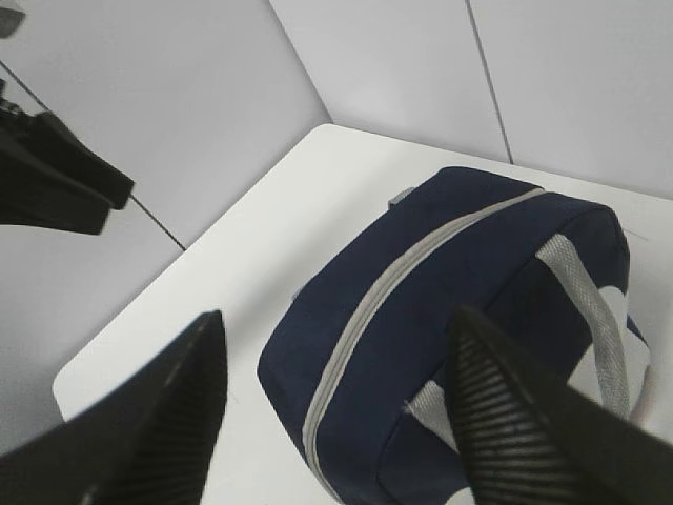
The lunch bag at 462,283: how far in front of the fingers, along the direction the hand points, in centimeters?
approx. 15.0 centimeters

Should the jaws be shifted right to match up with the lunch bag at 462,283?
yes

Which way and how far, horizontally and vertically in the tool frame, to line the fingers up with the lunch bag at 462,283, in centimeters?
right 7.5 centimeters / down 7.2 centimeters

